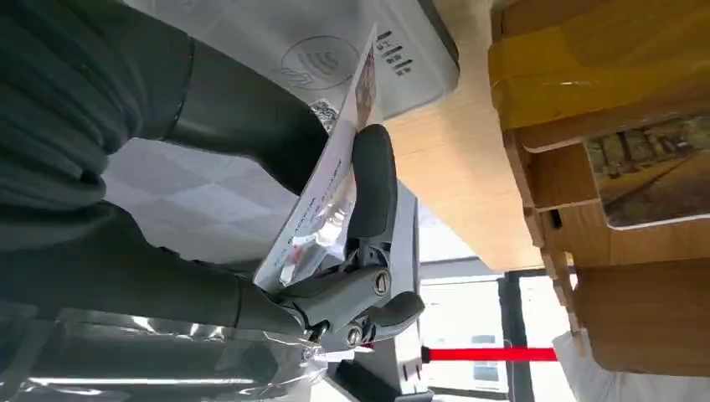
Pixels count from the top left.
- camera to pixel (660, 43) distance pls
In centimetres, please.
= 11.3
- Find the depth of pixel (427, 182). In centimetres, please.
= 30.1
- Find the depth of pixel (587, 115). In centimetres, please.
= 11.8
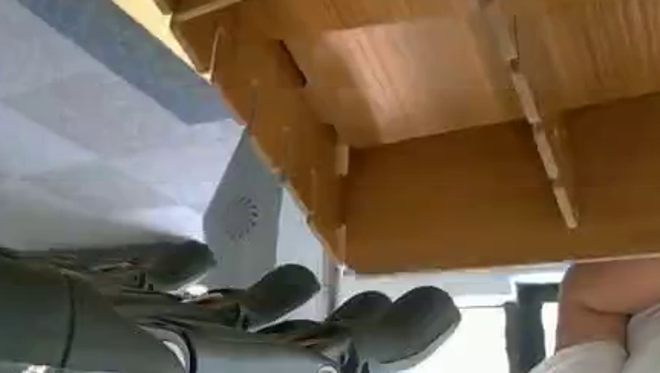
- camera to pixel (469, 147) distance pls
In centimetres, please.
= 28.0
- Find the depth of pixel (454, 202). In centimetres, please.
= 27.4
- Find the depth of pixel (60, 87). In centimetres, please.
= 194.0
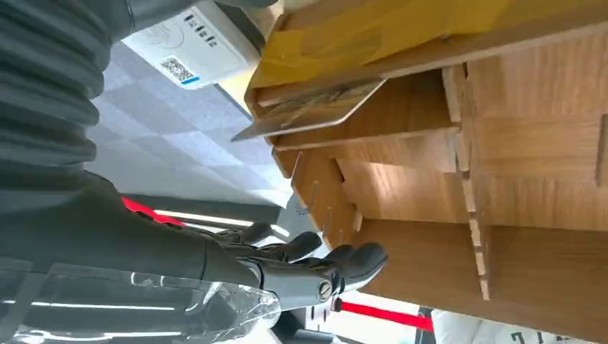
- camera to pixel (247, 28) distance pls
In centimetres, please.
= 19.1
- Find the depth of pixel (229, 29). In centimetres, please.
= 18.3
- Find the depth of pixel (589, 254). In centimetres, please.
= 17.4
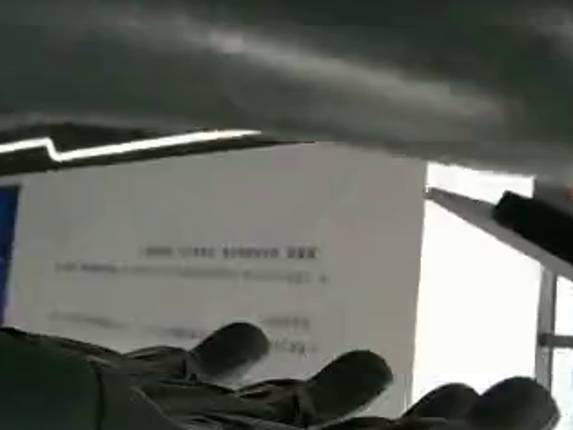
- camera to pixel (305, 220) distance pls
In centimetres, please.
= 315.4
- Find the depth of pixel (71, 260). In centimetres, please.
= 410.1
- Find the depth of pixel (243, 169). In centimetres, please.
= 346.7
